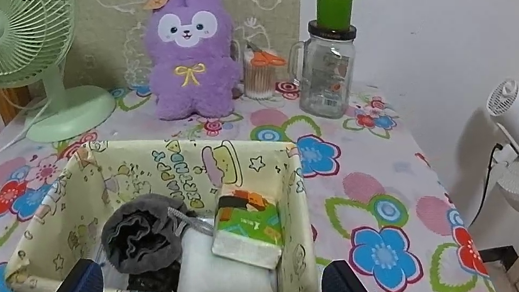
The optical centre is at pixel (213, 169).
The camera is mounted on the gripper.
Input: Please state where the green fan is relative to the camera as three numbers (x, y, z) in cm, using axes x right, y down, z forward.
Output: (-25.1, -21.5, 30.6)
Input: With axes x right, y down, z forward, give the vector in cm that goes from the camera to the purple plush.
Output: (-3.4, -20.9, 45.9)
